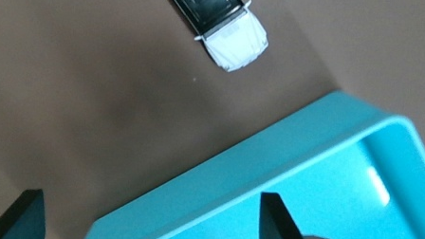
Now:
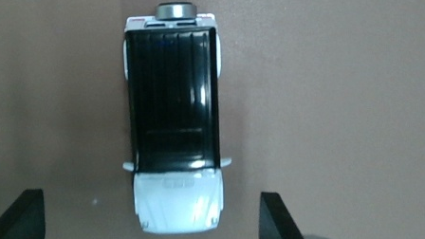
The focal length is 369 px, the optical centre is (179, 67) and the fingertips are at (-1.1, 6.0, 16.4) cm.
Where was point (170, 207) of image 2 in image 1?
[234, 48]
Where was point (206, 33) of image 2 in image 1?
out of view
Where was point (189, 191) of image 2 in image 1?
[239, 31]
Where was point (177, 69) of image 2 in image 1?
out of view
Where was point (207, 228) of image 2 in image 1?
[263, 48]
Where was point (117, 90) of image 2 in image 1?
[165, 4]
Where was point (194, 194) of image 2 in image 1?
[243, 32]
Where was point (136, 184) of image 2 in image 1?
[207, 45]
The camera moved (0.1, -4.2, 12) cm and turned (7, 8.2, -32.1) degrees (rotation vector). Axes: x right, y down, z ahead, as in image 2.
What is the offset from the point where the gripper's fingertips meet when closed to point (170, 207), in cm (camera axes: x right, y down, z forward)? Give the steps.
In image 1: (234, 48)
Lens distortion: small
Corrected for the turn = (234, 48) rotated by (-7, -8.2, 32.1) degrees = (173, 108)
Parallax in y = 108 − 207 = -99 px
Pixels from centre = 108 − 67 = 41 px
Depth = (focal length × move down − pixels from centre × move ahead) / parallax = (369 × (-4.2) − 41 × 12) / (-99) = (-1549.8 − 492) / (-99) = -2041.8 / (-99) = 20.6 cm
Right of the camera = (x − centre x) × depth / focal length = (170 − 179) × 20.6 / 369 = -0.5 cm
Down from the camera = (y − centre y) × depth / focal length = (207 − 67) × 20.6 / 369 = 7.8 cm
From the fingertips = (right, down, depth) − fingertips = (-0.5, 7.8, 20.6) − (-1.1, 6.0, 16.4) = (0.6, 1.8, 4.2) cm
Between the fingers? no
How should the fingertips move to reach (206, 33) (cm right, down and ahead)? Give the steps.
In image 1: out of view, so can't triangulate
Depth ≈ 17.6 cm
Right of the camera = (x − centre x) × depth / focal length = (206 − 179) × 17.6 / 369 = 1.3 cm
Down from the camera = (y − centre y) × depth / focal length = (33 − 67) × 17.6 / 369 = -1.6 cm
From the fingertips = (right, down, depth) − fingertips = (1.3, -1.6, 17.6) − (-1.1, 6.0, 16.4) = (2.4, -7.6, 1.2) cm
Between the fingers? no
